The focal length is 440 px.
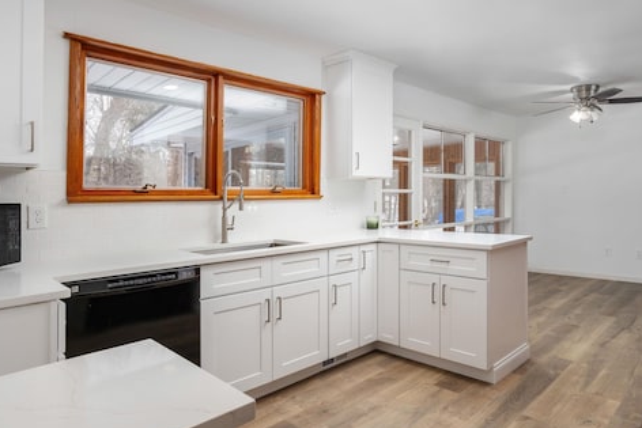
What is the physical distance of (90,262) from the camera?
2315 mm

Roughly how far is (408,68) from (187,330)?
3021 millimetres

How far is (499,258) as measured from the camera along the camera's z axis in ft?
9.38

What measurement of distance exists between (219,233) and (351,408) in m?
1.42

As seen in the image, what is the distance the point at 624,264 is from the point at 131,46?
20.4 ft

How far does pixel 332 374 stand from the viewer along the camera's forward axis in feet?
10.0

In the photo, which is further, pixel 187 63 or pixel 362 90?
pixel 362 90

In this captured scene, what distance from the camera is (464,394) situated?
8.82 feet

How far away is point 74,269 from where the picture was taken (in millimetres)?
2111

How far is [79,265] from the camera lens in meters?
2.24

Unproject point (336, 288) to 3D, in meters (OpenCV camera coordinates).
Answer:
(0.12, 0.51, 3.07)

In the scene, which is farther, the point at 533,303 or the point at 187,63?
the point at 533,303

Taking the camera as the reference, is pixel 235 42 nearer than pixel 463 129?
Yes

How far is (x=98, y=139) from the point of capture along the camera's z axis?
2637mm

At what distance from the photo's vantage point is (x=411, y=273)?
10.4ft

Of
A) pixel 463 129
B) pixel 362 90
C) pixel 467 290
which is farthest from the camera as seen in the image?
pixel 463 129

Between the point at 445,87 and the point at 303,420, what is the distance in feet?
12.3

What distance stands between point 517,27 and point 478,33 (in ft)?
0.90

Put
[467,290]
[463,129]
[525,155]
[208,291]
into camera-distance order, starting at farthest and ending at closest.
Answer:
[525,155] → [463,129] → [467,290] → [208,291]

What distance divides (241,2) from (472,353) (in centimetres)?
266

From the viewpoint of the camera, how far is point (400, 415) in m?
2.47

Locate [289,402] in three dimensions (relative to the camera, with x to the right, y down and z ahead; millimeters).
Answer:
(-179, 1108, 2662)

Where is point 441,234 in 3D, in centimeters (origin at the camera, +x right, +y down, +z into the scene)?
(96, 16, 344)
